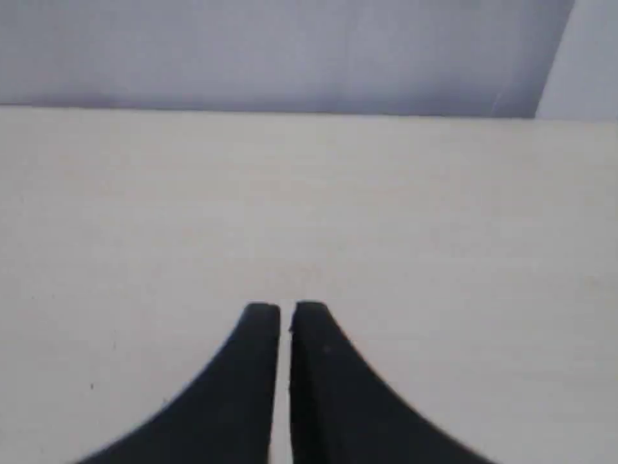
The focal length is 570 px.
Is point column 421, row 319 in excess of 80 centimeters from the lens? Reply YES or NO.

NO

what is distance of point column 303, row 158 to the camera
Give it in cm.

about 59.7 centimeters

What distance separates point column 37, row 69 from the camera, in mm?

about 679 millimeters

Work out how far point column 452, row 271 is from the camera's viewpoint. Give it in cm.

about 44.7 centimeters

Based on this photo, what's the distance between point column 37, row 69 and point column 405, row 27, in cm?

about 44.1 centimeters

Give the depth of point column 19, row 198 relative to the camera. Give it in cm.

about 50.5 centimeters

